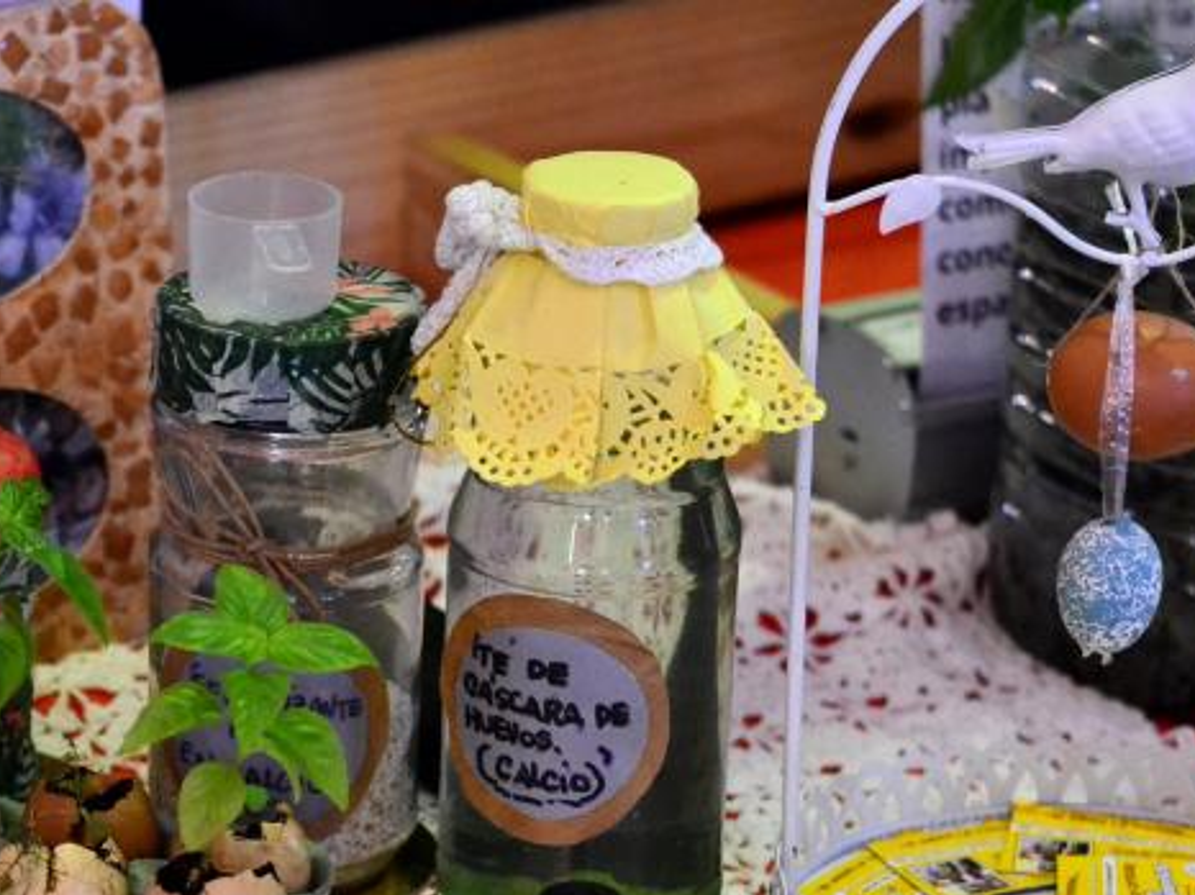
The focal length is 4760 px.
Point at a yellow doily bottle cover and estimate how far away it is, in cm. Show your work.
Pixel: (596, 332)
Endpoints: (442, 265), (816, 419)
Size in the image = √((816 − 442)² + (419 − 265)²) = 404 px
True size ≈ 12.3 cm
Depth = focal length × true size ÷ size in the image = 4760 × 12.3 ÷ 404 = 144.9 cm
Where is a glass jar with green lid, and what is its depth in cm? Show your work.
Pixel: (301, 524)
Endpoints: (270, 324), (347, 888)
Size in the image = √((347 − 270)² + (888 − 324)²) = 569 px
True size ≈ 18.6 cm
Depth = focal length × true size ÷ size in the image = 4760 × 18.6 ÷ 569 = 155.6 cm
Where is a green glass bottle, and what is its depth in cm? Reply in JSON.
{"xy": [588, 714], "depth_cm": 148.0}
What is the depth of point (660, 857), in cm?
152.5
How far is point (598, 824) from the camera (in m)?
1.497
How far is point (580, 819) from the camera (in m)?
1.496
